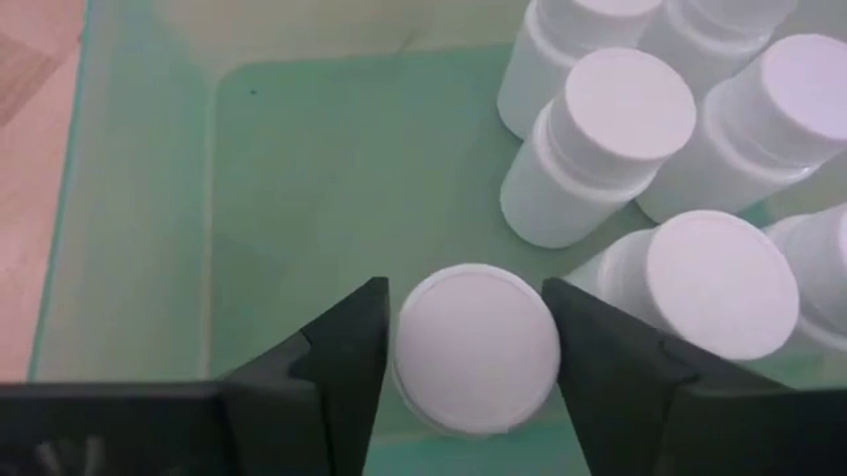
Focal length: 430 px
The distance from the camera to the bottle is 9.1cm.
A grasp on the bottle requires a jaw opening of about 3.5cm.
